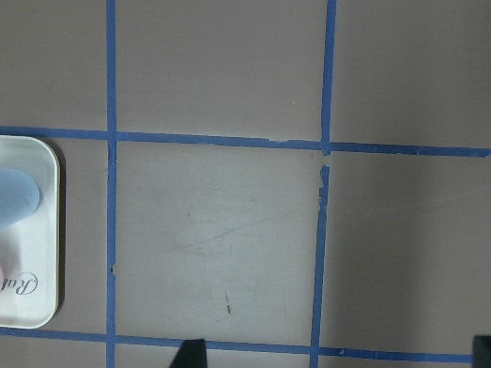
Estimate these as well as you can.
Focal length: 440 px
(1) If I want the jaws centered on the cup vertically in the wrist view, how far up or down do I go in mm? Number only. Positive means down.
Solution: -22
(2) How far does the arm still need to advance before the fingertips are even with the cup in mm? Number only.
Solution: 304
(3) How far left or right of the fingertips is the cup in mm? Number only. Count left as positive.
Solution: 316
